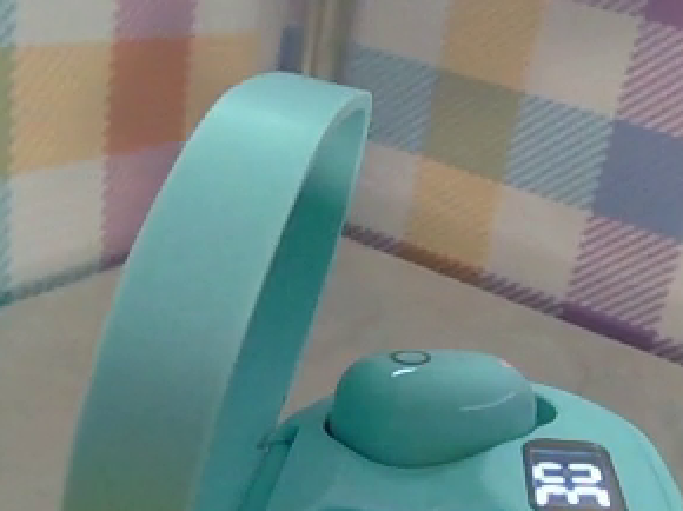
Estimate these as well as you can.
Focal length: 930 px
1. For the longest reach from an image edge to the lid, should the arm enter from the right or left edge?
right
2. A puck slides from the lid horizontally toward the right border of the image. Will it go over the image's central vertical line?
yes
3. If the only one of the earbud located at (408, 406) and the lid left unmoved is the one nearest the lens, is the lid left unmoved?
yes
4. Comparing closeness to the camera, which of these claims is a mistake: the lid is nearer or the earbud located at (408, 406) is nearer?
the earbud is nearer
